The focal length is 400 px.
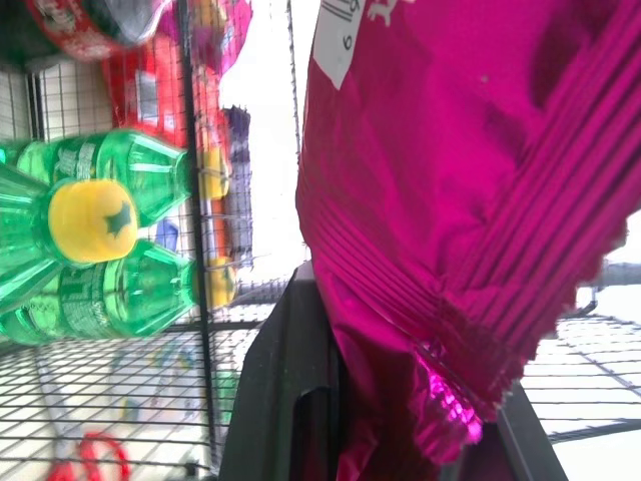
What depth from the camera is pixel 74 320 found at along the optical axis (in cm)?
21.7

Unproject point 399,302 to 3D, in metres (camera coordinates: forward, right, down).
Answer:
(0.061, 0.013, 0.010)

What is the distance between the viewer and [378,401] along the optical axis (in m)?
0.062

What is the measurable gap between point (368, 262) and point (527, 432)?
3.5 cm

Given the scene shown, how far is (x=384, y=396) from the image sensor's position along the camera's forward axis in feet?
0.202

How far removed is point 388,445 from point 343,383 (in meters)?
0.012

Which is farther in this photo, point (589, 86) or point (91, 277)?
point (91, 277)

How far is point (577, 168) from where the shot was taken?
0.158ft

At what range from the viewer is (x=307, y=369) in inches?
2.38

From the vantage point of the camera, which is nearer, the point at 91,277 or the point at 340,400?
the point at 340,400

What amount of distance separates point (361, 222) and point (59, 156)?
210 millimetres

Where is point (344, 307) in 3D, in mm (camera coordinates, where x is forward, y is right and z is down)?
(65, 5, 11)

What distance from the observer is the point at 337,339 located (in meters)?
0.065

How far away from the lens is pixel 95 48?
238mm

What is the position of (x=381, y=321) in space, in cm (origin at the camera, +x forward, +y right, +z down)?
(6.3, 1.0, 1.3)

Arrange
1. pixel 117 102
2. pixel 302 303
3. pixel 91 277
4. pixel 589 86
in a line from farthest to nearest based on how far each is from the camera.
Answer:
1. pixel 117 102
2. pixel 91 277
3. pixel 302 303
4. pixel 589 86

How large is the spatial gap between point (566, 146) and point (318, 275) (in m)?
0.042

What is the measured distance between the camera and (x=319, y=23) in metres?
0.072

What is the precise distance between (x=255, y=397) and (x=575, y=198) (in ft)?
0.171

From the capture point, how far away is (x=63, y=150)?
0.211 meters

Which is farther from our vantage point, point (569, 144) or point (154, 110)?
point (154, 110)

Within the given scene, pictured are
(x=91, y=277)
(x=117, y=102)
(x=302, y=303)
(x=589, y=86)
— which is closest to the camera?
(x=589, y=86)

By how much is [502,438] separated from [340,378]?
0.026m
